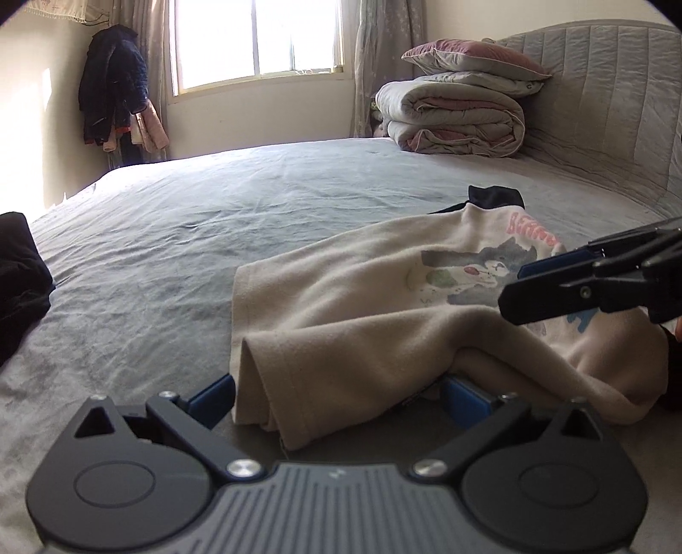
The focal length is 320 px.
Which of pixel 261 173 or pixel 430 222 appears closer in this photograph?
pixel 430 222

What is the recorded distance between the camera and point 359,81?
1.956 metres

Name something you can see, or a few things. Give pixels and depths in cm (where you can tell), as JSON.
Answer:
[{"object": "cream sweatshirt", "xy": [384, 307]}, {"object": "grey bedsheet", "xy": [213, 222], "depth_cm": 45.3}, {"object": "pillow", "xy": [475, 59], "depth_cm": 79.8}]

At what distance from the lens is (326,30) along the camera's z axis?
6.270 ft

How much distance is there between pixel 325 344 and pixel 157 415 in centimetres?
8.2

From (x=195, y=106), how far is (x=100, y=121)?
0.789 metres

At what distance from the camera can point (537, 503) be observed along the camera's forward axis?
0.136 ft

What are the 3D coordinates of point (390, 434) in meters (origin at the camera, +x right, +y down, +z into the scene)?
(0.028, 0.070, 0.154)

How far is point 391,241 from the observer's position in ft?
1.016

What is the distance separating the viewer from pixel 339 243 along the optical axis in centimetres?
30.9

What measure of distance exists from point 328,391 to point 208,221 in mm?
409

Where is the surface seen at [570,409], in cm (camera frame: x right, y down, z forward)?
(6.9, 3.3, 7.1)

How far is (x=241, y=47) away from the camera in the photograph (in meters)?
1.886

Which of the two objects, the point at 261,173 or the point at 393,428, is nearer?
the point at 393,428

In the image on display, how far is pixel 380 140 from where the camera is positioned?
1.319 metres

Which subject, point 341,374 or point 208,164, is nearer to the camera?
point 341,374

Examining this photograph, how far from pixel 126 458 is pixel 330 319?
16.4 cm

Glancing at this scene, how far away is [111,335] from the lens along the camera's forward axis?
8.86 inches
